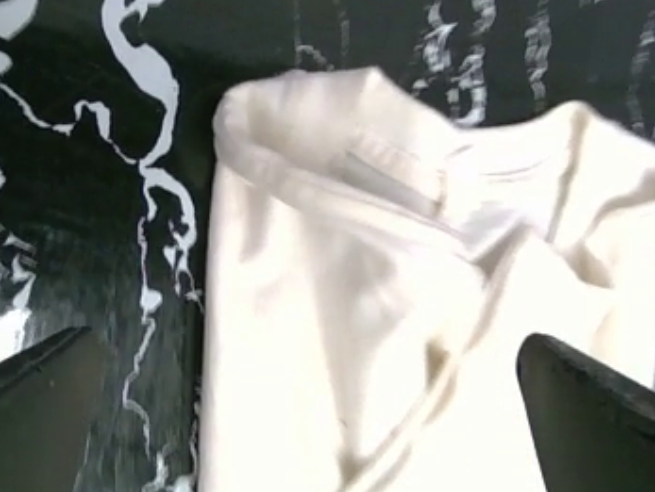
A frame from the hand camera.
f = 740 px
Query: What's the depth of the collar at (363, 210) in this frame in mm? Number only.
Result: 235
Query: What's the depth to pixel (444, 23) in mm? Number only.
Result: 282
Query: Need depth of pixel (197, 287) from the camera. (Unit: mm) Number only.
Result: 239
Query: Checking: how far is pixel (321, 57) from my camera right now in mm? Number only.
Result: 252
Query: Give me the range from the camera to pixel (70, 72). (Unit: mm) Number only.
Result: 205
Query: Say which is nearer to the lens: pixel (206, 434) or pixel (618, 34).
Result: pixel (206, 434)
